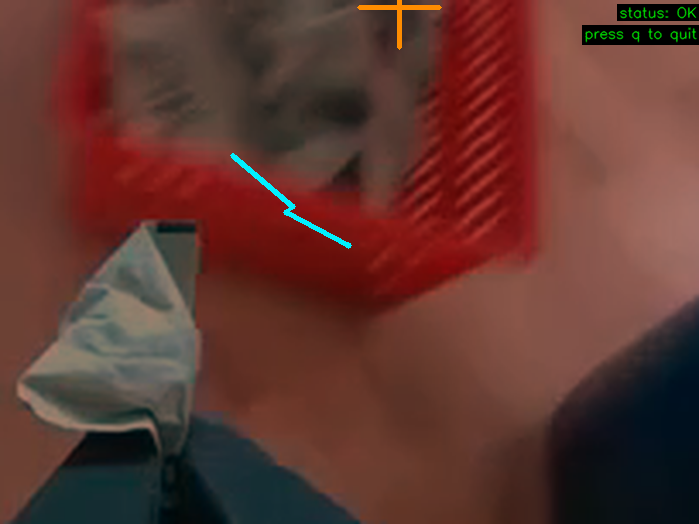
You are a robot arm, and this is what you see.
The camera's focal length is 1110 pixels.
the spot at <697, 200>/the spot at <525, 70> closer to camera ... spot at <525, 70>
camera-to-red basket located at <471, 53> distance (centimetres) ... 32.3
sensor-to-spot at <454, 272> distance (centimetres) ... 27.2
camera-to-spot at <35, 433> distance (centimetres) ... 25.2
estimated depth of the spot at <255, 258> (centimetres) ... 28.4
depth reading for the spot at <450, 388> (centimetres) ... 30.5
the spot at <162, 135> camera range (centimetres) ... 27.8
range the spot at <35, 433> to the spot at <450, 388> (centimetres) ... 11.1
